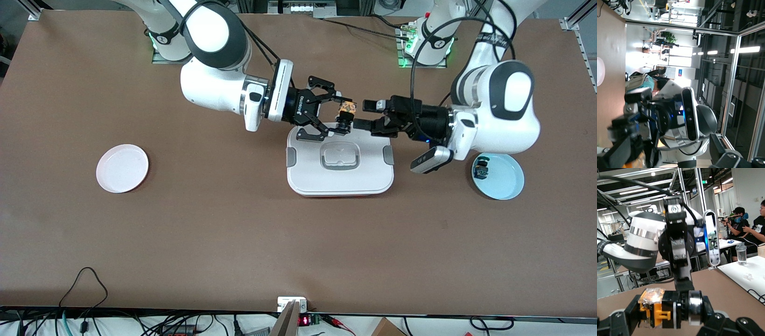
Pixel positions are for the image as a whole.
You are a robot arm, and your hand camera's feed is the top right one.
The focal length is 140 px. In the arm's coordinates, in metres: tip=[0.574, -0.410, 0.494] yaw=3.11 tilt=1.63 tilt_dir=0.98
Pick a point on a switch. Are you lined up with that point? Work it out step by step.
Switch: pixel (635, 160)
Going straight down, the gripper lands at: (616, 134)
Error right in the picture ≈ -0.035 m, after correcting for the viewing angle (in raw pixels, the point is right of the landing spot)
Error up in the picture ≈ 0.014 m, after correcting for the viewing angle (in raw pixels, the point is below the landing spot)
Picture right, in the arm's axes = (cos(yaw), sin(yaw)) = (cos(3.11), sin(3.11)) = (-1.000, 0.032)
Picture up, in the arm's axes = (-sin(yaw), cos(yaw)) = (-0.032, -1.000)
Move = error right × picture right + error up × picture up = -0.035 × (-1.000, 0.032) + 0.014 × (-0.032, -1.000) = (0.035, -0.015) m
New position = tip + move = (0.574, -0.410) + (0.035, -0.015) = (0.609, -0.425) m
Distance to move = √(0.035² + (-0.015)²) = 0.038 m
Lined up (within 0.02 m)? 0.038 ≥ 0.02, so no
